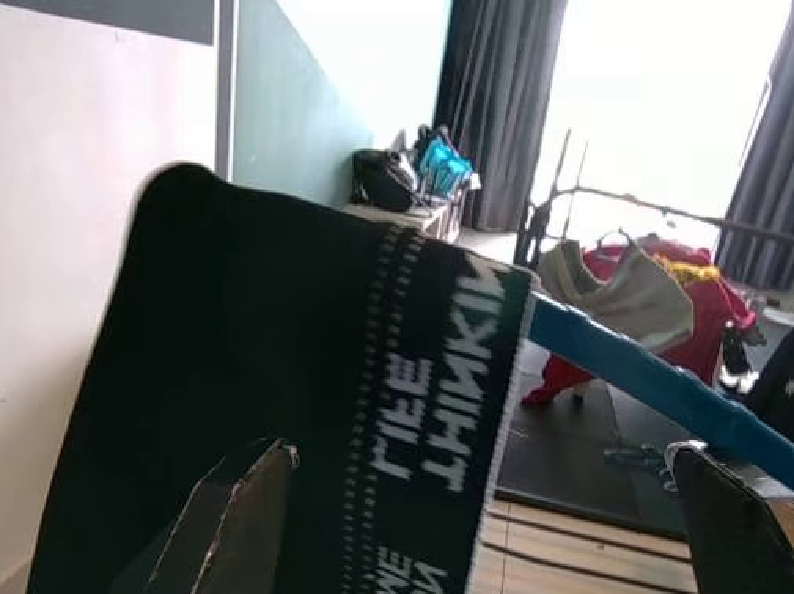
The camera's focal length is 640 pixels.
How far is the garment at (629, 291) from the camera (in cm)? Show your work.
Real size: about 27.0 cm
Edges: (552, 250), (693, 326)
Size in pixels = sqrt((693 - 552)^2 + (326 - 250)^2) = 160 px
Distance from the camera = focal length * real size / size in pixels = 640 * 27.0 / 160 = 108.0 cm
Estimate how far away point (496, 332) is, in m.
0.13
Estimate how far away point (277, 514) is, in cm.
9.4
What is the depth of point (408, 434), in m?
0.13
